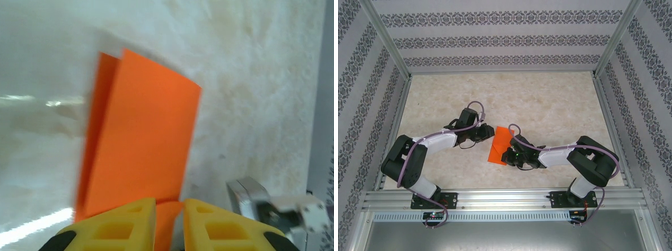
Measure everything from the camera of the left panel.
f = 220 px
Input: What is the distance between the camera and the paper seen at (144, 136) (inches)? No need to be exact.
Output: 6 inches
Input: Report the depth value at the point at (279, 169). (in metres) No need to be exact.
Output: 0.40 metres
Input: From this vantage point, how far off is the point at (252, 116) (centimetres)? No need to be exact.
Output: 30 centimetres
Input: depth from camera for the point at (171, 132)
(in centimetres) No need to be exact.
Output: 17 centimetres
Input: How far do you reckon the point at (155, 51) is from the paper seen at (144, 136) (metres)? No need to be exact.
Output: 0.06 metres
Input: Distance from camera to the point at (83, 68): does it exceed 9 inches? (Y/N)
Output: N
